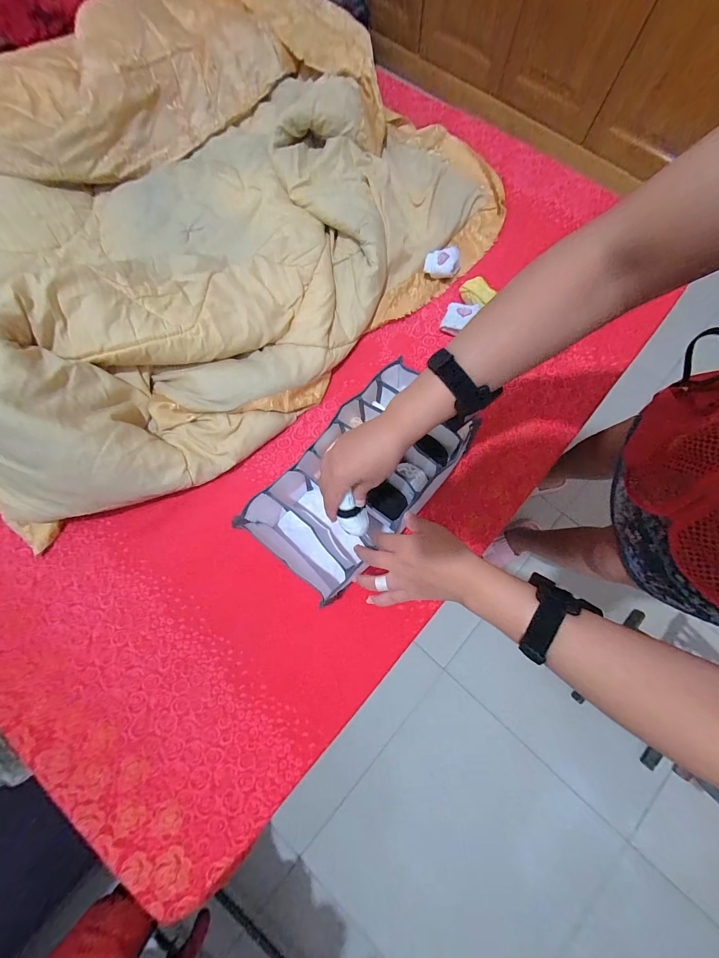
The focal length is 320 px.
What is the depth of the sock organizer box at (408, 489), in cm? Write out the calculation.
Edges: (415, 371), (256, 541)
Actual span ≈ 38.1 cm
Span in pixels = √((415 − 256)² + (541 − 371)²) = 233 px
Distance = focal length × actual span / span in pixels = 320 × 38.1 / 233 = 52.3 cm
